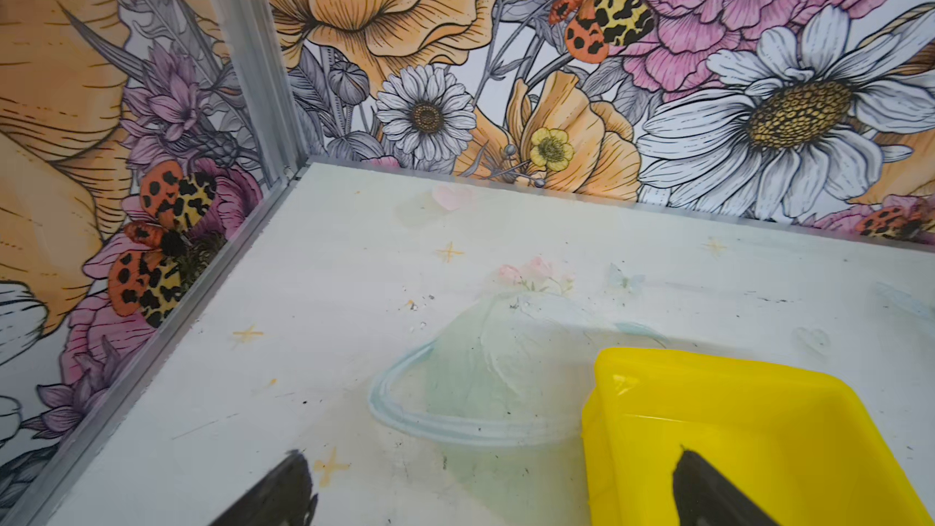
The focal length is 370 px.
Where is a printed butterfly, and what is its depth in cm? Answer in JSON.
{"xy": [151, 276], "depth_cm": 34.6}
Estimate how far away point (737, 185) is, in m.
0.50
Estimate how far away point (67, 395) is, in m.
0.29
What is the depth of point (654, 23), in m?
0.39
